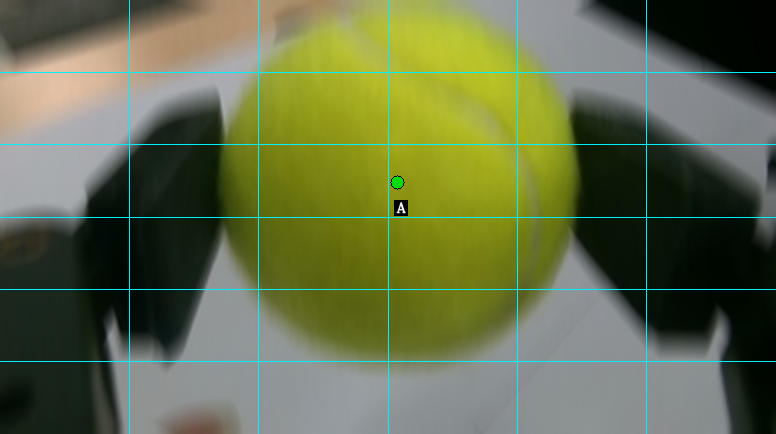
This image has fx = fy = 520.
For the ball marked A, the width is 7 centimeters.
